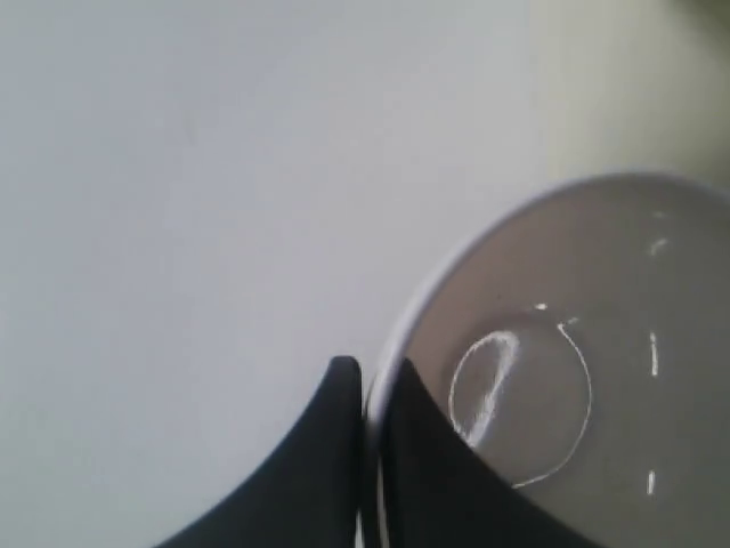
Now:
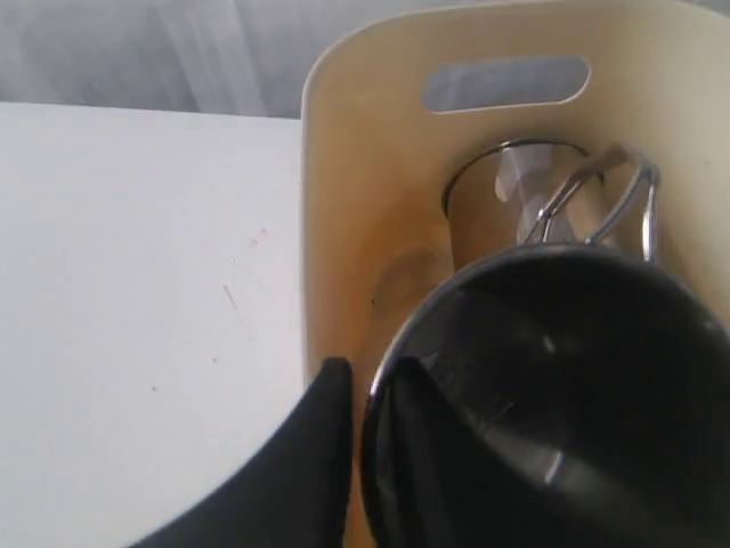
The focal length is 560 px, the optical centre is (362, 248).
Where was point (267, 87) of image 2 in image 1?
out of view
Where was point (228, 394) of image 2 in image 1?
[403, 74]
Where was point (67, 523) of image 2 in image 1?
[291, 153]
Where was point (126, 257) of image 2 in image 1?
out of view
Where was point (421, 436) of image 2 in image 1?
on the gripper
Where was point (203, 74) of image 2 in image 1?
out of view
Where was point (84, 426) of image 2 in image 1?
[293, 92]
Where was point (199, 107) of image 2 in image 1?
out of view
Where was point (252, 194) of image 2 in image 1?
out of view
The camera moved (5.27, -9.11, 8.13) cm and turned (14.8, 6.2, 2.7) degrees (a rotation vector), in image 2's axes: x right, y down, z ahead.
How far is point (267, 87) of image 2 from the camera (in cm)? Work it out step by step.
In image 1: out of view, so can't triangulate
Depth ≈ 45.4 cm
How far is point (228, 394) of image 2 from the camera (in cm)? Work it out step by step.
In image 1: (403, 74)
Lens distortion: small
Without the rotation = (403, 74) rotated by (-14.8, -6.2, -2.7) degrees = (337, 224)
Parallax in y = 224 − 394 = -170 px
Pixels from centre = 224 − 248 = -24 px
Depth = (focal length × move down − pixels from centre × move ahead) ÷ parallax = (560 × (-9.11) − (-24) × 8.13) ÷ (-170) = (-5101.6 − (-195.12)) ÷ (-170) = -4906.48 ÷ (-170) = 28.9 cm
